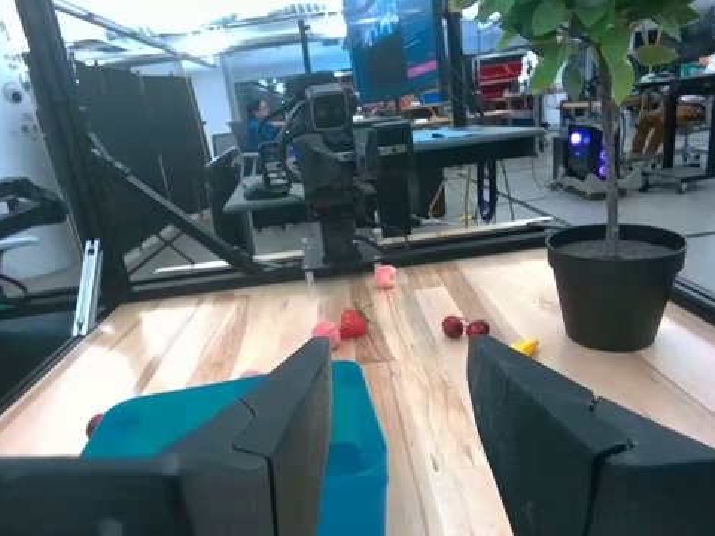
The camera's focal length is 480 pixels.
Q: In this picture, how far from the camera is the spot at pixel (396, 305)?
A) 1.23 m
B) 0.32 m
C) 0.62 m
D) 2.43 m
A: C)
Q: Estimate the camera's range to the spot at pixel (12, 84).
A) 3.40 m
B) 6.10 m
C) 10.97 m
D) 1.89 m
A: A)
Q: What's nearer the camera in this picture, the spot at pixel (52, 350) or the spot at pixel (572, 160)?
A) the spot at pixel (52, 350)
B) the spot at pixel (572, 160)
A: A)
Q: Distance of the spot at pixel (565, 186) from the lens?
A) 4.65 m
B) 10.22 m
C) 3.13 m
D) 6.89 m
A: A)
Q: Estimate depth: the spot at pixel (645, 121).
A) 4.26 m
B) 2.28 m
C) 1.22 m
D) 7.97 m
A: A)
